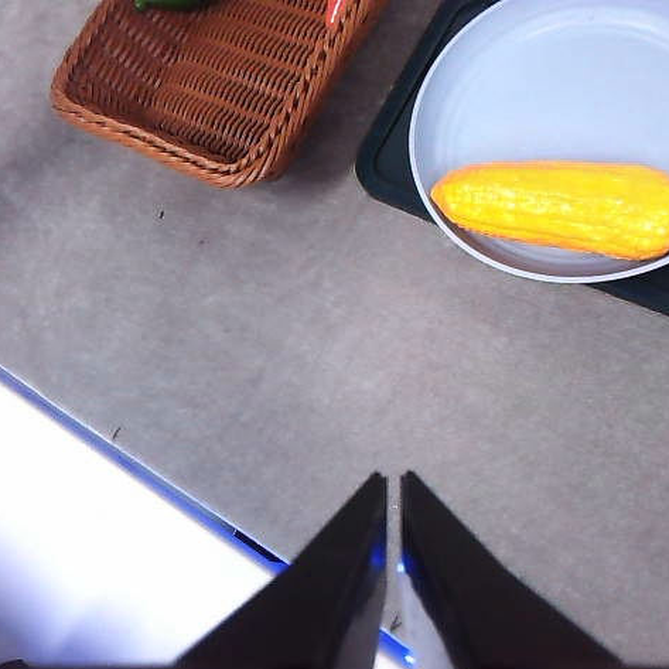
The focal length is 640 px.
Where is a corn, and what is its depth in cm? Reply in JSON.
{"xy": [615, 211], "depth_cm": 32.0}
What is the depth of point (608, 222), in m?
0.322
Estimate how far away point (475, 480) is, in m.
0.352
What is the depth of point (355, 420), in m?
0.381
